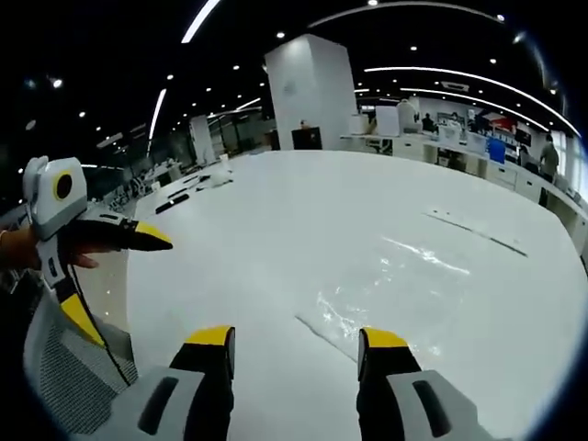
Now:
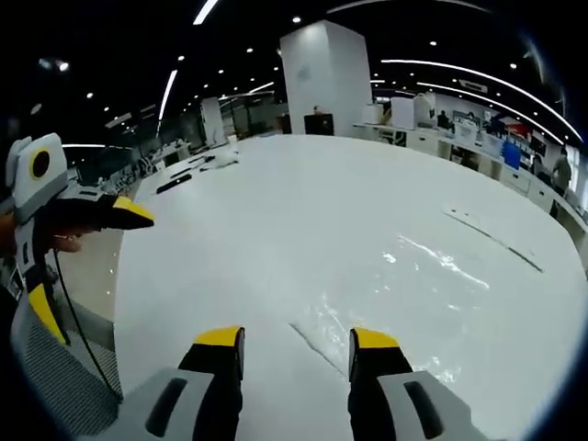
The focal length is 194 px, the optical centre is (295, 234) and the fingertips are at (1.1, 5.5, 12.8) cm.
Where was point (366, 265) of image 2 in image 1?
[357, 266]
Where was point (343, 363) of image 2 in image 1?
[344, 346]
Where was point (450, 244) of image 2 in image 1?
[434, 242]
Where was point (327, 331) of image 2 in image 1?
[327, 321]
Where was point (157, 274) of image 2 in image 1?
[168, 287]
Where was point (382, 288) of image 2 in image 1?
[373, 285]
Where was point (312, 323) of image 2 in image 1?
[313, 316]
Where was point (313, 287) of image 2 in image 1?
[312, 287]
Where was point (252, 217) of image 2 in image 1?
[252, 231]
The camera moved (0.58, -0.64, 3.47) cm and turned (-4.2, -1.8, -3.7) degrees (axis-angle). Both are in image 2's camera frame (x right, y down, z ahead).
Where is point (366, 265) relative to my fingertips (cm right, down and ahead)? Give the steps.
Same point in image 1: (357, 266)
Lens distortion: small
Without the rotation = (357, 266) rotated by (4.2, 1.8, 3.7) degrees = (361, 256)
Shift in y = 256 - 265 = -9 px, too small to triangulate
Depth ≈ 23.1 cm
Right of the camera ≈ 8.9 cm
Down from the camera ≈ 3.9 cm
From the fingertips = (right, down, depth) - fingertips = (8.9, 3.9, 23.1) - (1.1, 5.5, 12.8) = (7.8, -1.6, 10.3) cm
Would the fingertips close on that exact spot? no
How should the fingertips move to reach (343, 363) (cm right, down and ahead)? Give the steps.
Same point in image 1: (344, 346)
Lens distortion: too large to triangulate
Depth ≈ 13.8 cm
Right of the camera ≈ 4.2 cm
Down from the camera ≈ 11.2 cm
From the fingertips = (right, down, depth) - fingertips = (4.2, 11.2, 13.8) - (1.1, 5.5, 12.8) = (3.1, 5.7, 1.0) cm
Would the fingertips close on that exact spot? no
